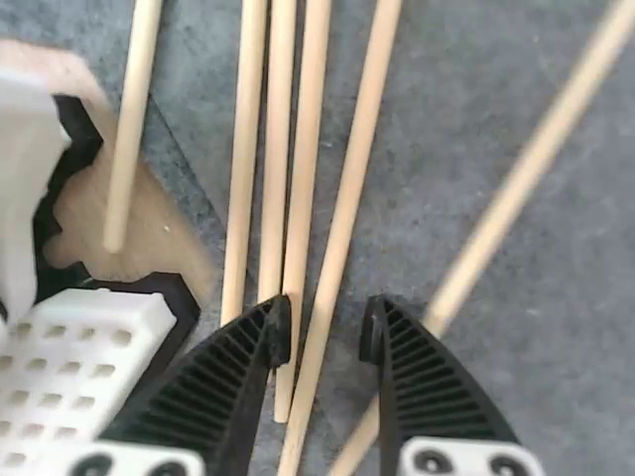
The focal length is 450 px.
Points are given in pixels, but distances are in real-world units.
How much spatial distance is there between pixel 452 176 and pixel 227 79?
6.9 centimetres

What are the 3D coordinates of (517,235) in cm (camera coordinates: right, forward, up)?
(5.8, 12.7, -0.1)

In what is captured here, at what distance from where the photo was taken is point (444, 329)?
0.14 meters

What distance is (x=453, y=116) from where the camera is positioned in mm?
122

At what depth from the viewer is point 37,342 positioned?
124 mm

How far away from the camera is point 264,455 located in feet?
0.50

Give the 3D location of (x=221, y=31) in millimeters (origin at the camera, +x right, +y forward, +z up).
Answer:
(-25, 126, 56)

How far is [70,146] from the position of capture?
0.13m

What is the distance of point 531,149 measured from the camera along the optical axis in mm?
123

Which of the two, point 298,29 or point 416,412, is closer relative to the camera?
point 416,412

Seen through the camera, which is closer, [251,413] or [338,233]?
[251,413]

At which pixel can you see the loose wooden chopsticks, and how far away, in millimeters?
[297, 149], 126 millimeters

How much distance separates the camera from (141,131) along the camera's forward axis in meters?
0.13

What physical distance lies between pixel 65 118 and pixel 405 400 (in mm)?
118

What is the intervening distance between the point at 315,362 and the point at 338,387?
0.01 meters

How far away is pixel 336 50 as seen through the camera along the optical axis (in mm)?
122
